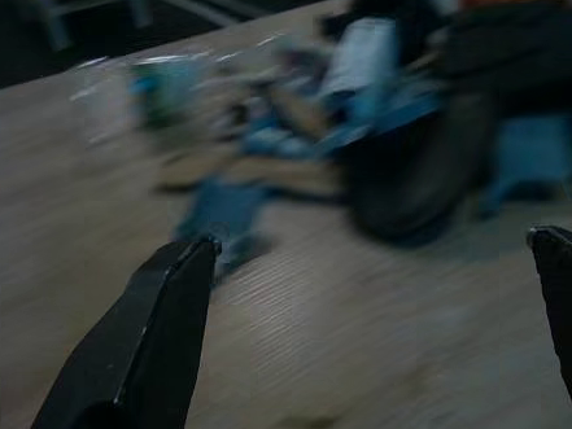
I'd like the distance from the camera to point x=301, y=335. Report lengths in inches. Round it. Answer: 10
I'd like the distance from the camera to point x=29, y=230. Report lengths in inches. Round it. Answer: 15
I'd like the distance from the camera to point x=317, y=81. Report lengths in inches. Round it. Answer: 18
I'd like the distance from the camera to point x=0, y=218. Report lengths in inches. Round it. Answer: 15
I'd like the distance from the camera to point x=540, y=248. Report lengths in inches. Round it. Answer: 4
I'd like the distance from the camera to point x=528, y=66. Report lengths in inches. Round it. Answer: 14
